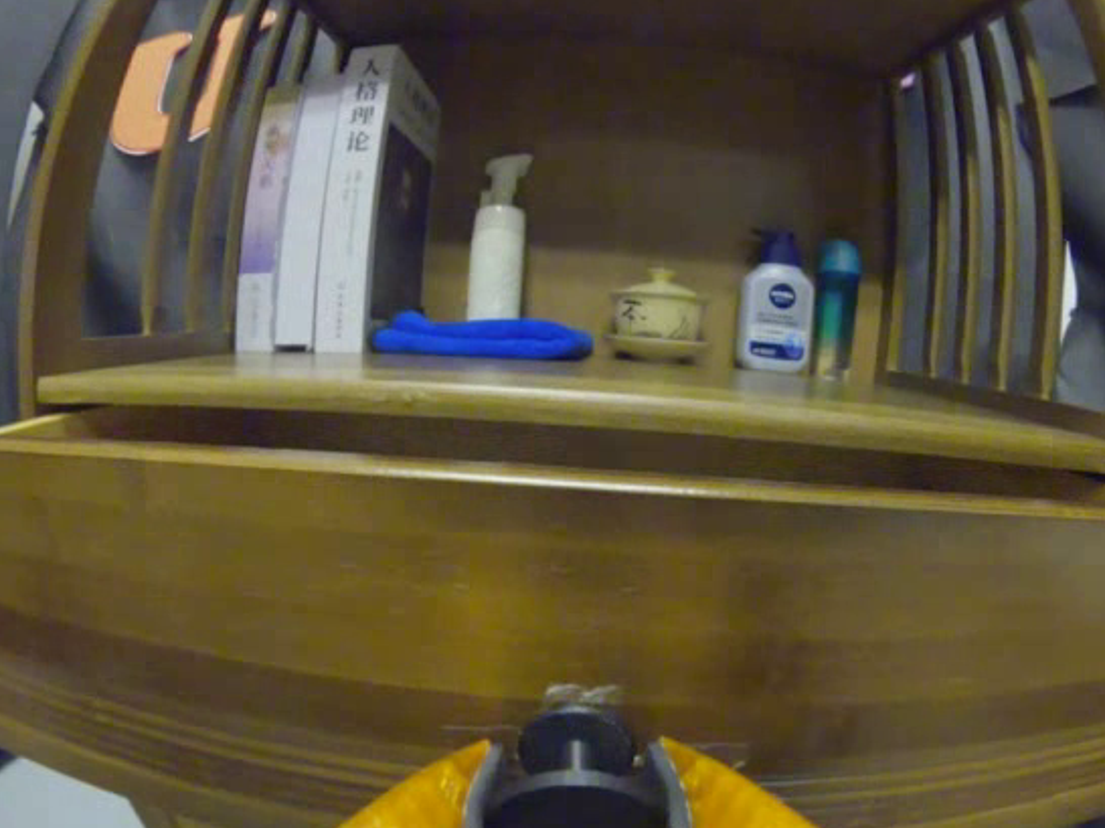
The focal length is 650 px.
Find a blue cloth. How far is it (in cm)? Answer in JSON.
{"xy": [508, 335], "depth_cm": 40.8}
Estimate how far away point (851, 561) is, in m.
0.131
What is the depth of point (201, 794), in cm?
14.5
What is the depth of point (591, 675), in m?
0.136
